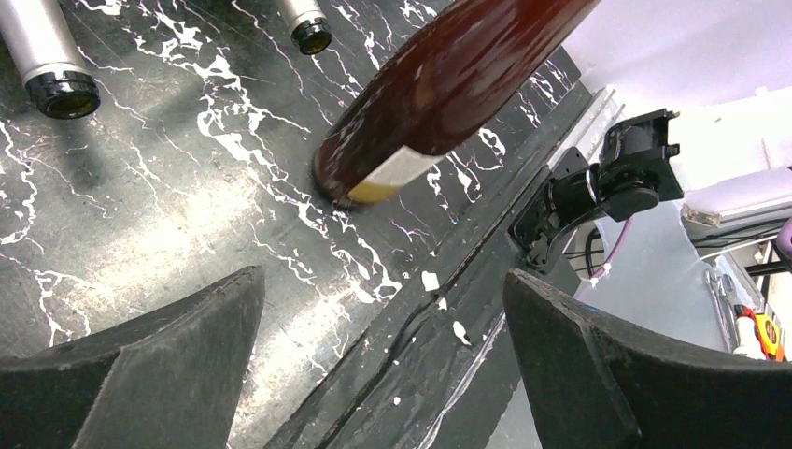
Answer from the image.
(1) How much lateral travel brings the tool tip in line with the black cap at pixel column 62, row 91? Round it.
Solution: 16 centimeters to the left
(2) How much do the fingers need to go left or right to get in line with the bottle at pixel column 466, row 61? Round it.
Solution: 5 centimeters to the right
(3) After going 27 centimeters forward, am I still short of the bottle at pixel column 466, row 61? Write 1 for yes and 0 for no.
Solution: 0
(4) Gripper pointing at the white label at pixel column 405, row 166 with under 2.9 centimeters of offset from its axis? Write 1 for yes and 0 for no.
Solution: 0
(5) In the direction the gripper is pointing, how far off is the black cap at pixel column 62, row 91? Round it.
Solution: 9 centimeters
(6) Distance the end effector must still advance to draw level with the white label at pixel column 405, row 166? Round it.
Solution: 14 centimeters
